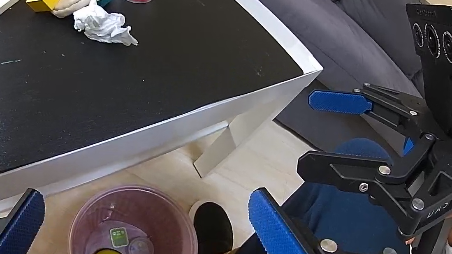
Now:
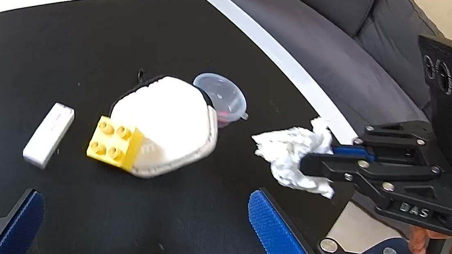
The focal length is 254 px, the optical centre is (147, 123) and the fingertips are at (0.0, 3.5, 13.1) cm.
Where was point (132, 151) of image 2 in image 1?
out of view
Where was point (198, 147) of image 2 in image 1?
out of view
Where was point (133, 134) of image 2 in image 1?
out of view
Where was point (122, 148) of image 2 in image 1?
out of view
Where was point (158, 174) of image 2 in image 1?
[70, 11]
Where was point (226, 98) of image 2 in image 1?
out of view
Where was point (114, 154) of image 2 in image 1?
out of view
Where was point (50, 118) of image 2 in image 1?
out of view
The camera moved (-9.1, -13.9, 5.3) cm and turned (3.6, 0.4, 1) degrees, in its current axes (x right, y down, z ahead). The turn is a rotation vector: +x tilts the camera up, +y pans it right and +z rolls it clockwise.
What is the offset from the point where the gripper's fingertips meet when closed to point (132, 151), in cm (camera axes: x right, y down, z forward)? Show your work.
Match in image 1: out of view, so can't triangulate
Estimated depth ≈ 18.5 cm
Right of the camera = (x - centre x) × depth / focal length = (132 - 147) × 18.5 / 254 = -1.1 cm
Down from the camera = (y - centre y) × depth / focal length = (151 - 123) × 18.5 / 254 = 2.0 cm
From the fingertips = (right, down, depth) - fingertips = (-1.1, 2.0, 18.5) - (0.0, 3.5, 13.1) = (-1.1, -1.5, 5.4) cm
Would the fingertips close on that exact spot? no
